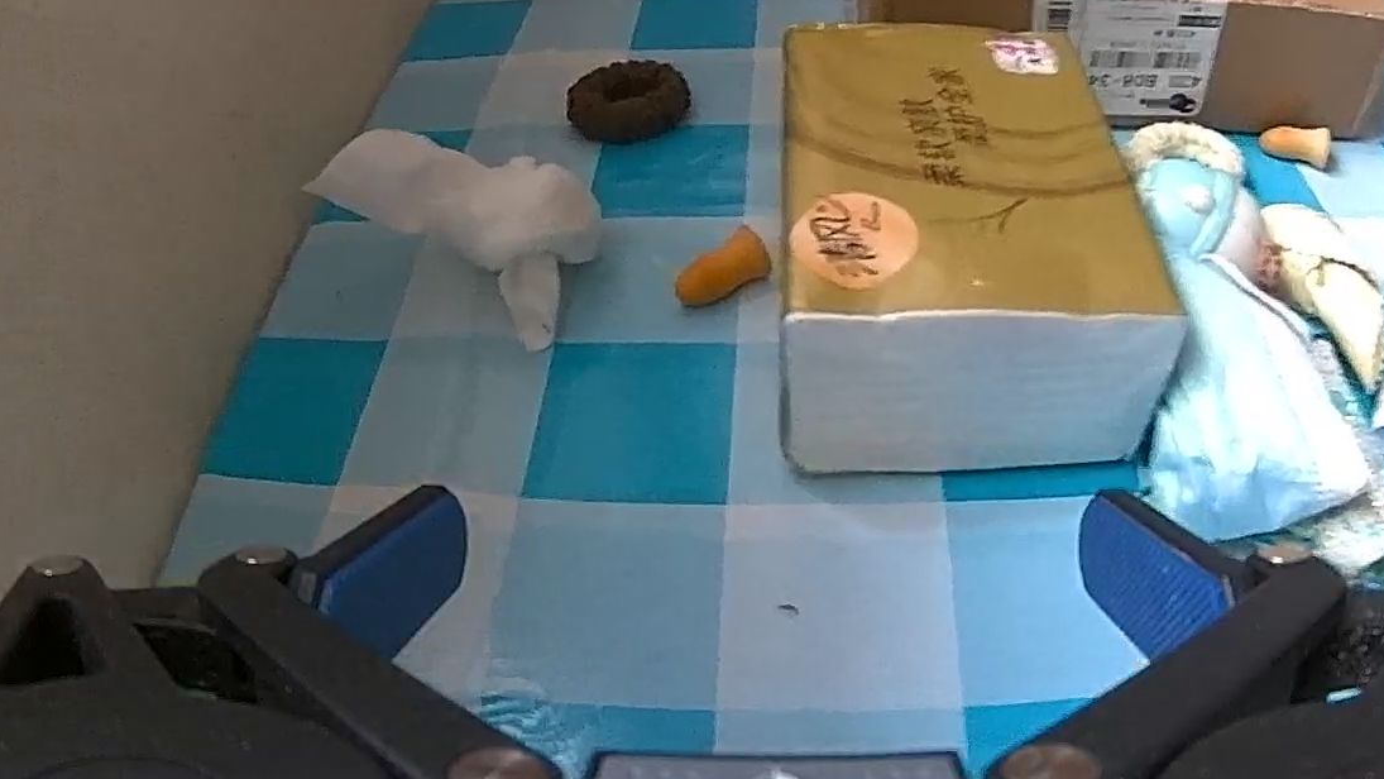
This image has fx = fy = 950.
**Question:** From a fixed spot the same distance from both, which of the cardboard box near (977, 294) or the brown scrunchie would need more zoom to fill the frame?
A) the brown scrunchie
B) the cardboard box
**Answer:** A

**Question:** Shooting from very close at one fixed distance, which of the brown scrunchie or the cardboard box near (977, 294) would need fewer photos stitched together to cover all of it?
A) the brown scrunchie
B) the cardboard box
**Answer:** A

